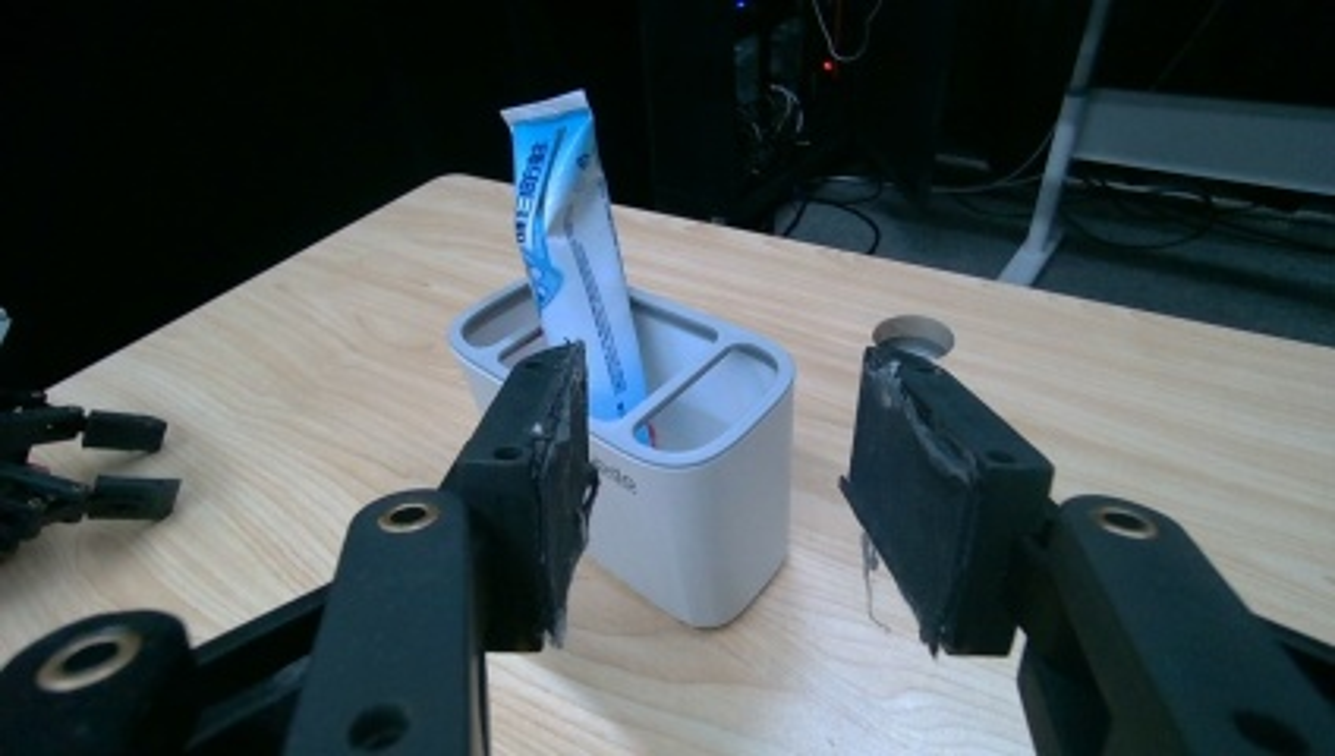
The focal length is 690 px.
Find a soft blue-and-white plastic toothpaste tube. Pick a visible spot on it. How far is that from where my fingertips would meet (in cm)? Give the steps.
Where the fingertips would meet: at (720, 417), depth ≈ 11.2 cm
Soft blue-and-white plastic toothpaste tube: at (562, 206), depth ≈ 26.2 cm
Ahead = object depth − fingertip depth = 26.2 − 11.2 = 15.0 cm
Right of the fingertips ≈ -4.9 cm
Down from the fingertips ≈ -7.2 cm
Total distance = √(ahead² + right² + down²) = √(15.0² + (-4.9)² + (-7.2)²) = 17.3 cm
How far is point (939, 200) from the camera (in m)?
1.881
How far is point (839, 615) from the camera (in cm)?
29.8
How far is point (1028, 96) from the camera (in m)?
1.706
